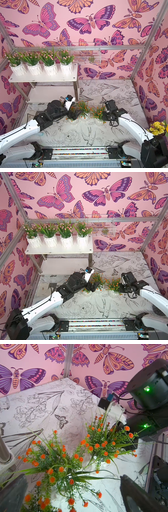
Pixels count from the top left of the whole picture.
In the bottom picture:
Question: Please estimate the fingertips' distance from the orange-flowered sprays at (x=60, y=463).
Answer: Distance is 89 mm.

